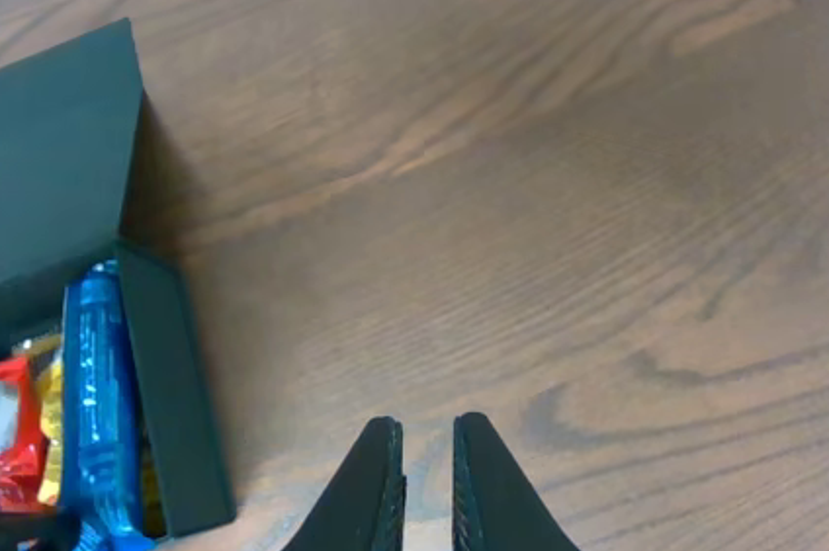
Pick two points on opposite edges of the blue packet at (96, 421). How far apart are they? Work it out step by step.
True span ≈ 3.7 cm
Edges: (66, 424), (136, 418)
Apparent span = √((136 - 66)² + (424 - 418)²) = 70 px
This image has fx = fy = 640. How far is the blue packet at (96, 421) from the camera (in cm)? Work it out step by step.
Distance from the camera = focal length × true span / apparent span = 640 × 3.7 / 70 = 33.8 cm
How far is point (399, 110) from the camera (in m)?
0.48
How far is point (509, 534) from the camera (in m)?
0.06
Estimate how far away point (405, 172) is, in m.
0.46
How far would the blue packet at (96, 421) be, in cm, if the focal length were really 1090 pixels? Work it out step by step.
Distance from the camera = focal length × true span / apparent span = 1090 × 3.7 / 70 = 57.6 cm
